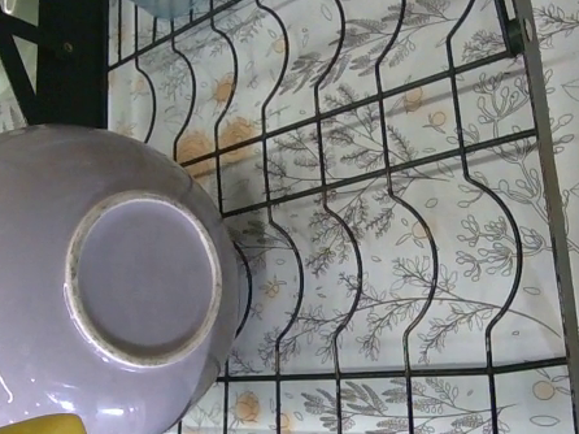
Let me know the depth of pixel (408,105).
about 25.6 centimetres
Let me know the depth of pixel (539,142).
about 21.1 centimetres
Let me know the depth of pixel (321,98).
about 29.0 centimetres
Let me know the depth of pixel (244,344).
about 29.9 centimetres
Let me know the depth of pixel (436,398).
about 22.6 centimetres
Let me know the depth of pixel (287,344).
about 28.1 centimetres
